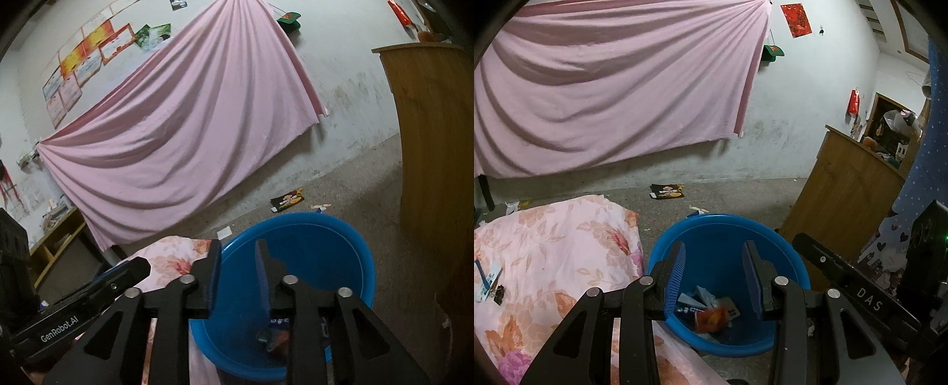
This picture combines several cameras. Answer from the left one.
Operator: For this photo, is the bin near (311, 215) or the spot at (266, 195) closer to the camera? Answer in a sentence.
Robot: The bin near (311, 215) is nearer the lens.
Operator: camera to the black snack wrapper near (288, 200) distance pls
I need it in m. Tell me briefly.
Robot: Roughly 1.150 m.
Operator: Okay, the spot at (273, 233) versus the spot at (187, 301): which one's closer to the camera? Tell me briefly.
Robot: Closer: the spot at (187, 301)
Operator: What's the range from the camera to the spot at (190, 99), in m? Answer in a sentence.
Robot: The camera is 0.872 m from the spot at (190, 99).
Operator: Quick one: depth of the spot at (240, 195), in m? Tell me briefly.
Robot: Depth: 1.194 m.
Operator: I'm wondering how far the spot at (153, 202) is from the bin near (311, 215). I need it in m. Answer in a sentence.
Robot: It comes to 0.972 m.
Operator: Which is at a greater distance from the camera, the spot at (185, 292) or the spot at (153, 202)? Answer in a sentence.
Robot: The spot at (153, 202) is further away.
Operator: Any idea how far the black snack wrapper near (288, 200) is from the spot at (273, 233), in m? Tell me briefly.
Robot: Just about 0.877 m.
